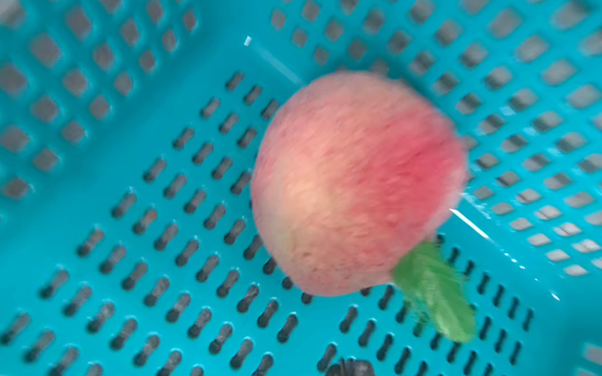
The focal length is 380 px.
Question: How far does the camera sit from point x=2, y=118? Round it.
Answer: That's 11 centimeters.

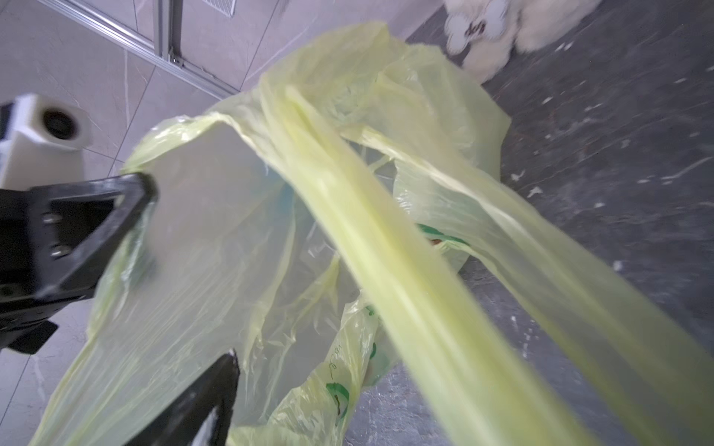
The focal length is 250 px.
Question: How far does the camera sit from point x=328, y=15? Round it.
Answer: That's 51 centimeters.

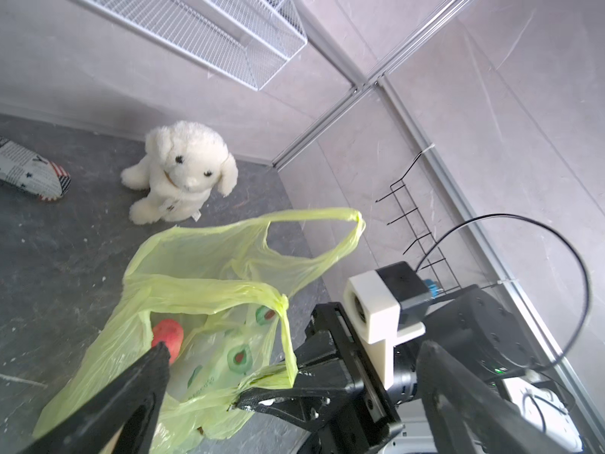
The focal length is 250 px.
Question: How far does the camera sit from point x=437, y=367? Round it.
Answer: That's 9 centimeters.

